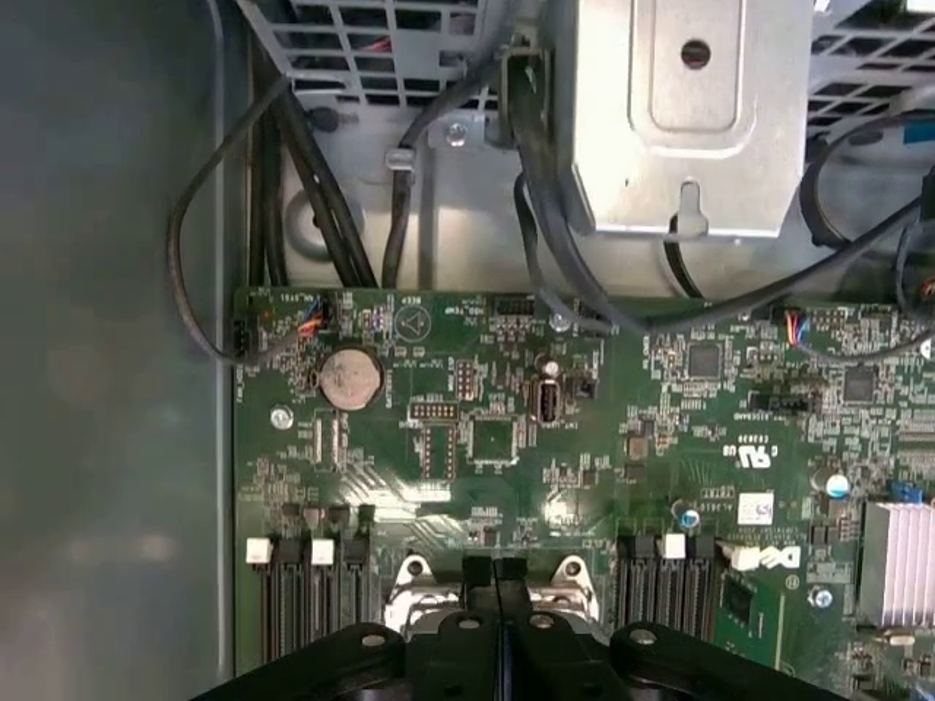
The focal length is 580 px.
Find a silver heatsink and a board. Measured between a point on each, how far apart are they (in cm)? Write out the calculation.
Silver heatsink: pixel (897, 565), depth ≈ 20.1 cm
Board: pixel (512, 431), depth ≈ 20.2 cm
Difference across the image ≈ 14.3 cm
Depth difference = 20.2 - 20.1 = 0.1 cm
Straight-line distance = √(difference across the image² + depth difference²) = √(14.3² + 0.1²) = 14.3 cm
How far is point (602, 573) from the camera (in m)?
0.207
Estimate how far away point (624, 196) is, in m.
0.116
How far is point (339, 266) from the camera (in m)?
0.204
